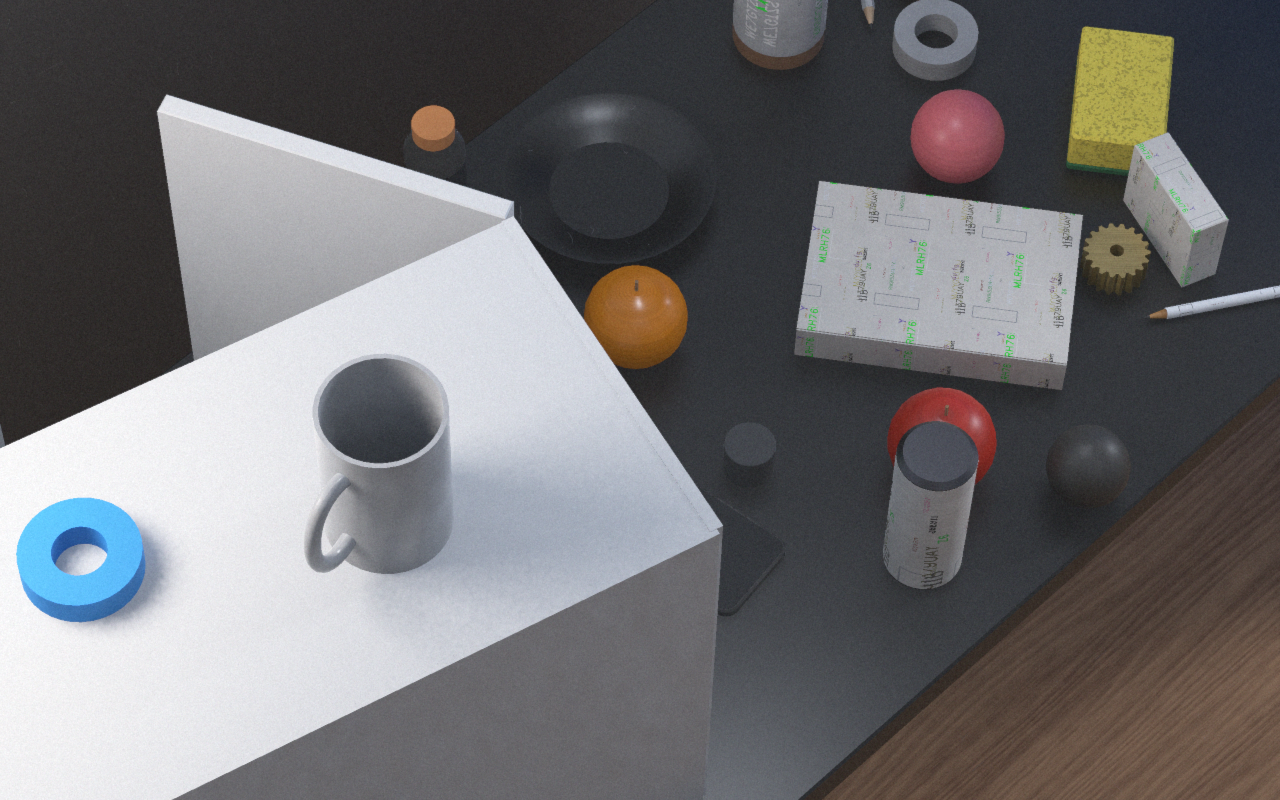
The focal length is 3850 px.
Input: What's the depth of the book at column 939, row 285 in this frame?
Output: The book at column 939, row 285 sits about 8.8ft away.
Input: I'm trying to tell which is farther from the camera, the mug at column 381, row 497 or the sponge at column 1118, row 97.
Output: The more distant is the sponge.
Input: What's the camera depth reading for the point at column 123, row 314?
Output: 10.3ft.
Input: Order the point at column 962, row 165 and the point at column 391, row 135 by distance to the camera: which is closest?
Output: Should be the point at column 962, row 165.
Input: Need depth of the gear at column 1115, row 259 from the camera.
Output: Estimated at 8.8ft.
